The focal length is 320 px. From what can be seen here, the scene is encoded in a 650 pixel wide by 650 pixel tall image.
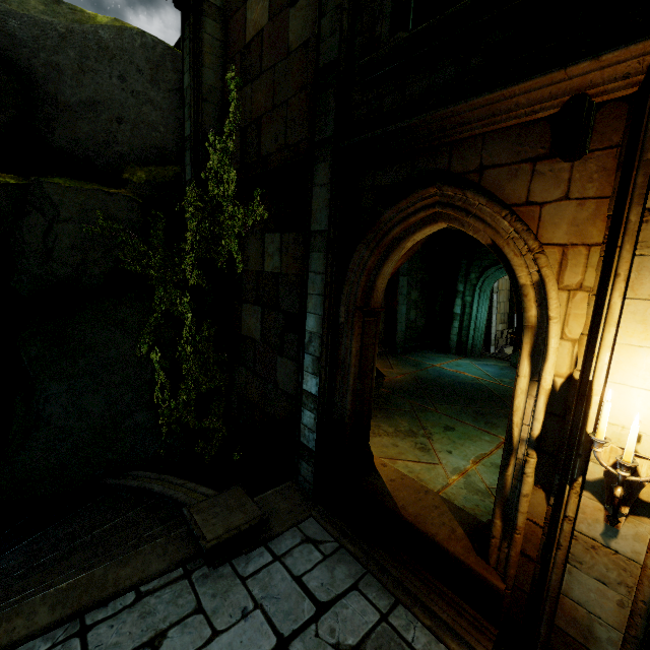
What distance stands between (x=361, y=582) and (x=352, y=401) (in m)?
2.29

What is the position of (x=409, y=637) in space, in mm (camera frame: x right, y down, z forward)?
(930, 3423, 3562)

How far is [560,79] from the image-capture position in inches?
104

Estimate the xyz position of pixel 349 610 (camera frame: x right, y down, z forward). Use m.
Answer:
(0.29, 3.33, 3.79)

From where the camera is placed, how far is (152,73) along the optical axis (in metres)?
8.74

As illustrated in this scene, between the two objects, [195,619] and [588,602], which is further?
[195,619]

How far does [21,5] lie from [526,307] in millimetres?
12485

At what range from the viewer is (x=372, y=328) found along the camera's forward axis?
16.1ft

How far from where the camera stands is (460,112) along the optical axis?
3.25 meters

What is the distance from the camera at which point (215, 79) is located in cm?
725

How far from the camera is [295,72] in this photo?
5.48 metres

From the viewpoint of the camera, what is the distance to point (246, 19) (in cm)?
652

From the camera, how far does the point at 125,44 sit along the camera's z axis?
841 centimetres

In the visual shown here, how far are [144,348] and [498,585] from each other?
307 inches

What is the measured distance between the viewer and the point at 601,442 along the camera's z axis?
2389 millimetres

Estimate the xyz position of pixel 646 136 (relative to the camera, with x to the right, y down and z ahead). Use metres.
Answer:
(2.23, -1.31, 2.25)

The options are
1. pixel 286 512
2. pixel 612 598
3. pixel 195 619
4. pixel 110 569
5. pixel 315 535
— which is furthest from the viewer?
pixel 286 512

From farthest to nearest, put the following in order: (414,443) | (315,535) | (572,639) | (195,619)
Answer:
(414,443) → (315,535) → (195,619) → (572,639)

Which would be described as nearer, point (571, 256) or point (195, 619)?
point (571, 256)

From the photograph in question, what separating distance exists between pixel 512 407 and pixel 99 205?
9436 mm

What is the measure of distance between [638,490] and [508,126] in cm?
322

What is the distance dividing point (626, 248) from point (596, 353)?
827mm
